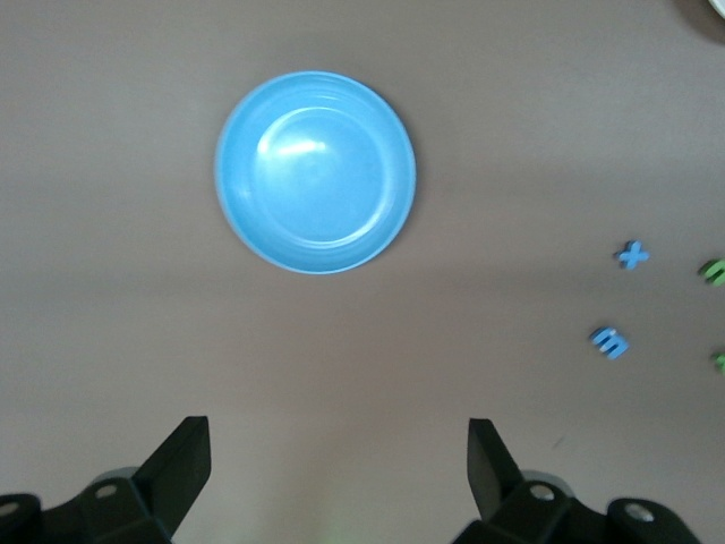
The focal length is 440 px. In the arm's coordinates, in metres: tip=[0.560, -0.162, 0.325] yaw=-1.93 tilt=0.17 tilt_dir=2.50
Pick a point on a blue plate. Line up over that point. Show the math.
Blue plate: pixel (316, 173)
Where the gripper would land: (370, 258)
Error right in the picture ~ -0.054 m
Error up in the picture ~ 0.092 m
Picture right, in the arm's axes = (cos(yaw), sin(yaw)) = (cos(-1.93), sin(-1.93)) = (-0.352, -0.936)
Picture up, in the arm's axes = (-sin(yaw), cos(yaw)) = (0.936, -0.352)
Move = error right * picture right + error up * picture up = -0.054 * (-0.352, -0.936) + 0.092 * (0.936, -0.352) = (0.105, 0.018) m
New position = tip + move = (0.560, -0.162) + (0.105, 0.018) = (0.665, -0.144) m
Length of the move = sqrt(0.105**2 + 0.018**2) = 0.107 m
Lined up before moving (within 0.02 m)? 0.107 >= 0.02, so no
